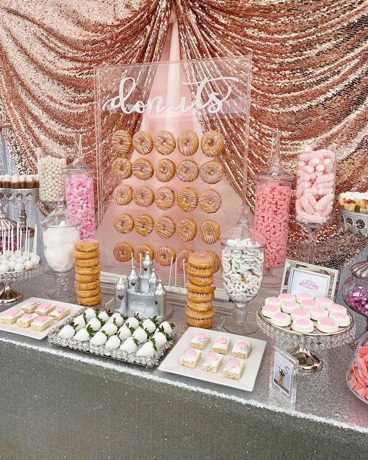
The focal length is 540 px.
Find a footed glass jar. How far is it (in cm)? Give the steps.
Location: (241, 270)
Edge pixels: (239, 333), (244, 204)
Size in pixels = √((244 - 239)² + (333 - 204)²) = 129 px
Real size ≈ 42.8 cm
Distance from the camera = focal length · real size / size in pixels = 540 · 42.8 / 129 = 179.2 cm
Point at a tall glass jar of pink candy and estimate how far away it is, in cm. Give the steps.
Location: (272, 211)
Edge pixels: (272, 285), (274, 133)
Size in pixels = √((274 - 272)² + (285 - 133)²) = 152 px
Real size ≈ 56.8 cm
Distance from the camera = focal length · real size / size in pixels = 540 · 56.8 / 152 = 201.8 cm
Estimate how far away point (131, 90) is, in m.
2.240
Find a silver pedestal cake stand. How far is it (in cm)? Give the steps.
Location: (306, 341)
Edge pixels: (262, 331), (349, 343)
Size in pixels = √((349 - 262)² + (343 - 331)²) = 88 px
Real size ≈ 24.6 cm
Distance from the camera = focal length · real size / size in pixels = 540 · 24.6 / 88 = 151.0 cm
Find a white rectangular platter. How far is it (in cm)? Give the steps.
Location: (217, 376)
Edge pixels: (166, 356), (259, 363)
Size in pixels = √((259 - 166)² + (363 - 356)²) = 93 px
Real size ≈ 27.1 cm
Distance from the camera = focal length · real size / size in pixels = 540 · 27.1 / 93 = 157.4 cm
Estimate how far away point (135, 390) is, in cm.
157.9
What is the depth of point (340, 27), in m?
1.979
